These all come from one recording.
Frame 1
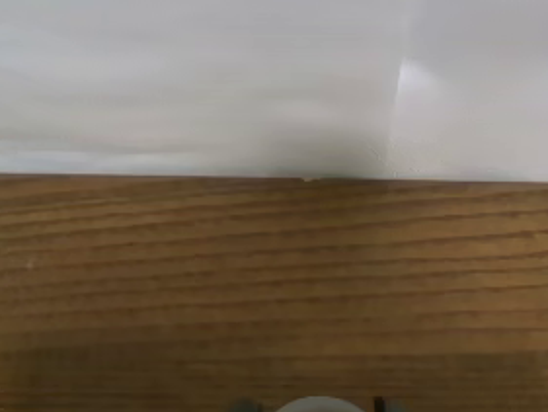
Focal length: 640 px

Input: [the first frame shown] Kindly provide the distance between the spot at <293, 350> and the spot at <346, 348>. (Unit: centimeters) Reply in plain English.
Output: Around 1.9 centimetres, point to point.
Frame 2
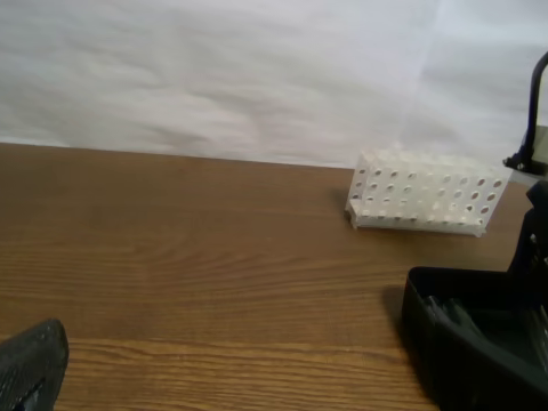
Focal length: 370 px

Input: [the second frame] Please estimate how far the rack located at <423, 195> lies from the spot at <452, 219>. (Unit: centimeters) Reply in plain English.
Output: Roughly 5.9 centimetres in a straight line.
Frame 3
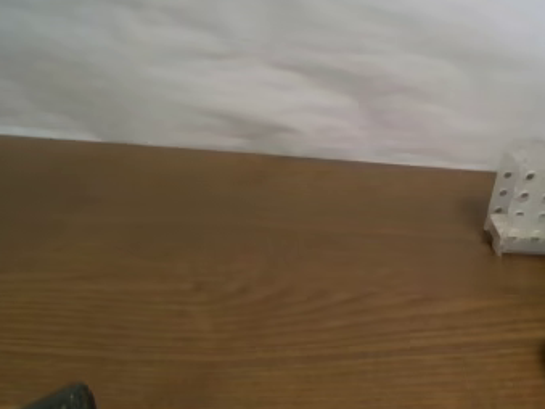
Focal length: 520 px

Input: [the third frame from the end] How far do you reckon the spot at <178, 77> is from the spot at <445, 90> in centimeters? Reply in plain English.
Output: About 9.7 centimetres, straight-line.
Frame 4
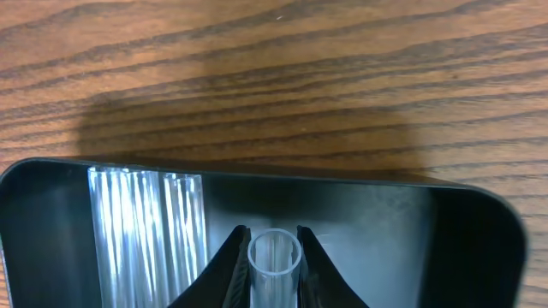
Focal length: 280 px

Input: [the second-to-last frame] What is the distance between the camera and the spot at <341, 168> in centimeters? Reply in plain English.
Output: 61.3 centimetres from the camera.
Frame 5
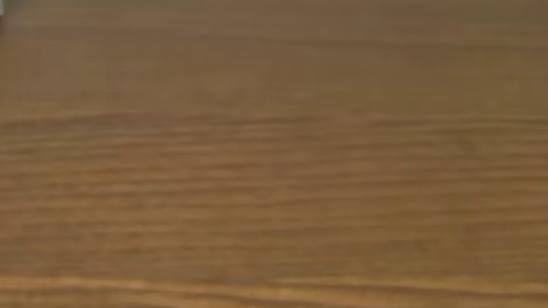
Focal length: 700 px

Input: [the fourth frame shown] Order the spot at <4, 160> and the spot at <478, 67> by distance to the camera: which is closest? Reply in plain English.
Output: The nearer one is the spot at <478, 67>.
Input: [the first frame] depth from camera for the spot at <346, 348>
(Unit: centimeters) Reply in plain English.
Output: It's roughly 22.3 centimetres from the lens.
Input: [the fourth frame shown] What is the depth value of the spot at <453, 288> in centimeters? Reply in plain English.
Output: Looks like 11.3 centimetres.
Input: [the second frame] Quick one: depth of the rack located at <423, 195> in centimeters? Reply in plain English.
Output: Depth: 48.0 centimetres.
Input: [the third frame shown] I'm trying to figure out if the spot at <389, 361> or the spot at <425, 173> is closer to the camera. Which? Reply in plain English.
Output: Closer: the spot at <389, 361>
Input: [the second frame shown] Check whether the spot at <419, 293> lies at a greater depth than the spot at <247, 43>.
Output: No.
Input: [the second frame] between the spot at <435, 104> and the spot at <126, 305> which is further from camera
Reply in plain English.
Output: The spot at <435, 104>, I'd say.
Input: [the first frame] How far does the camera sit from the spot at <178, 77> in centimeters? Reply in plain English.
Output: Maybe 23.5 centimetres.
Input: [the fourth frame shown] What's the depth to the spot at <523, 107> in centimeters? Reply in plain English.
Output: Approximately 12.0 centimetres.
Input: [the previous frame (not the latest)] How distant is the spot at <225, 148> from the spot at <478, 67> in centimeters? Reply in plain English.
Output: Around 11.7 centimetres.
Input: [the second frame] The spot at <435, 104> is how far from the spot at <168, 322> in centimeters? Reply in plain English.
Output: My estimate is 53.4 centimetres.
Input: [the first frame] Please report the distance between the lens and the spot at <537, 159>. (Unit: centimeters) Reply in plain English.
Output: 25.4 centimetres, roughly.
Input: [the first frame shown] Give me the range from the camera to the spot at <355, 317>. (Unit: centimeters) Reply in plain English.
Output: The depth is 23.0 centimetres.
